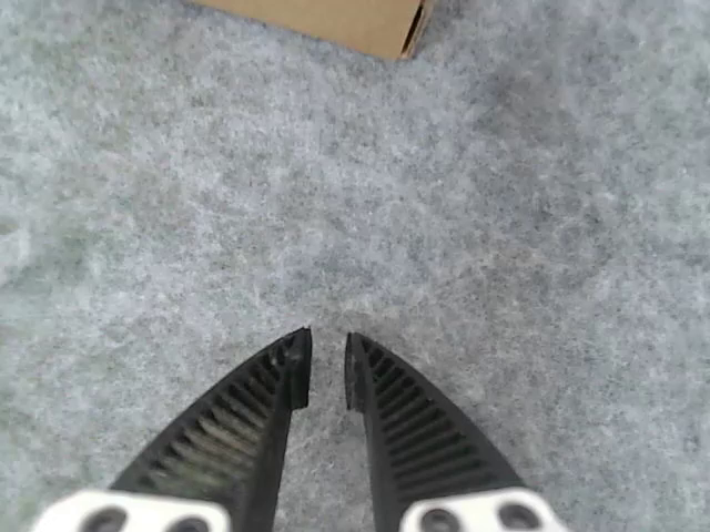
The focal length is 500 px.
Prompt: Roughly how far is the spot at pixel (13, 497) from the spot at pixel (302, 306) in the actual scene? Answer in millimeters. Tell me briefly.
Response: Straight line: 88 mm.

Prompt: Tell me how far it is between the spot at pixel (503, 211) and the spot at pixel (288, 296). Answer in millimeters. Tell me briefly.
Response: About 66 mm, straight-line.

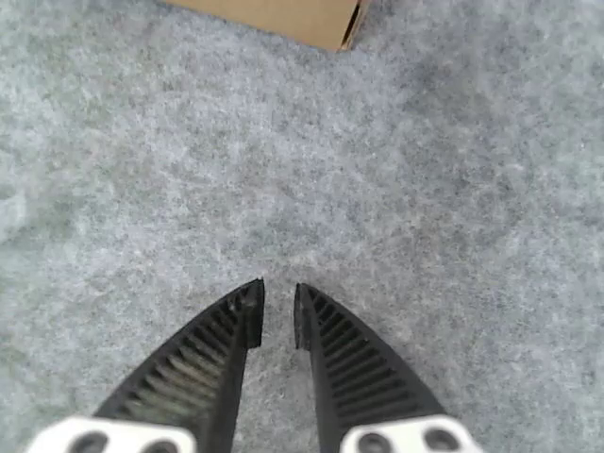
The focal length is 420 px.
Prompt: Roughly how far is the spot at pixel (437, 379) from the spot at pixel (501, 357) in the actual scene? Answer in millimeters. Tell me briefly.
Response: Straight line: 24 mm.

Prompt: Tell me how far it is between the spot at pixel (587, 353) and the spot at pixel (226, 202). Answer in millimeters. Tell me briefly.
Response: About 133 mm, straight-line.

